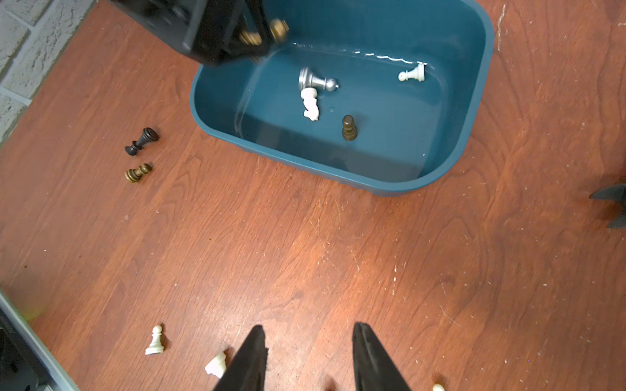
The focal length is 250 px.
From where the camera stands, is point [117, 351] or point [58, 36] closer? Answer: Point [117, 351].
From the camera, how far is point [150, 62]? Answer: 378 mm.
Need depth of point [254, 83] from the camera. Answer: 302 mm.
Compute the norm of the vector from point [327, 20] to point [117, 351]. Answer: 405 mm.
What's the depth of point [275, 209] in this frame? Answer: 262 mm.
